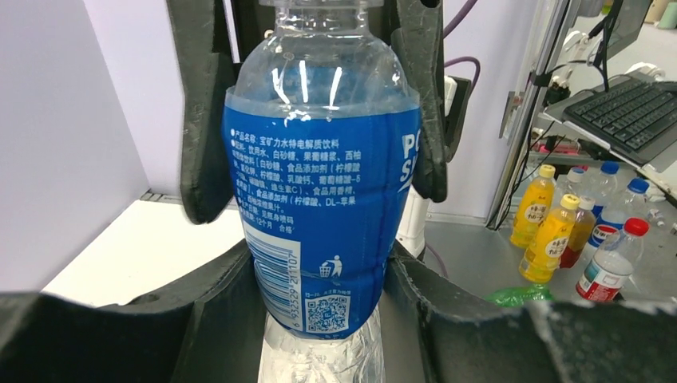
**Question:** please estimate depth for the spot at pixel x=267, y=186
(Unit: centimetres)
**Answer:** Depth: 8.4 centimetres.

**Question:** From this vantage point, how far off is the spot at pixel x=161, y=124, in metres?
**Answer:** 0.960 metres from the camera.

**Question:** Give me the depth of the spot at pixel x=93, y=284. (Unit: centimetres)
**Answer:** It's roughly 77.1 centimetres from the lens.

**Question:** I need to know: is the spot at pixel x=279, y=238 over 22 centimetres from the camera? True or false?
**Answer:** false

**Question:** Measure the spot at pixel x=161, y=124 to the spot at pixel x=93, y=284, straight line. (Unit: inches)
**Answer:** approx 17.5 inches

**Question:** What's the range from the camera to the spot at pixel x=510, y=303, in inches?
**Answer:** It's roughly 26.8 inches from the lens.

